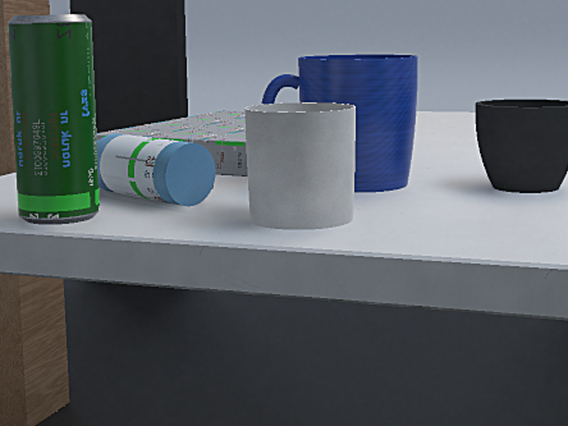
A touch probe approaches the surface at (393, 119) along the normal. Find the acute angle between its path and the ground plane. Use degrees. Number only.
4
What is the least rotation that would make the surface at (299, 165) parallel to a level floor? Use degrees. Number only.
88
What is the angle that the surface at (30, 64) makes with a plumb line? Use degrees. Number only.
0
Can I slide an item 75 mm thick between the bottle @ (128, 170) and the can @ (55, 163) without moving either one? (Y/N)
N
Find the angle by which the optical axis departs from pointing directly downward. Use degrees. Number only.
79
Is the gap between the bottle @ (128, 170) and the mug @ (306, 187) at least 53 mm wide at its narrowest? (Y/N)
N
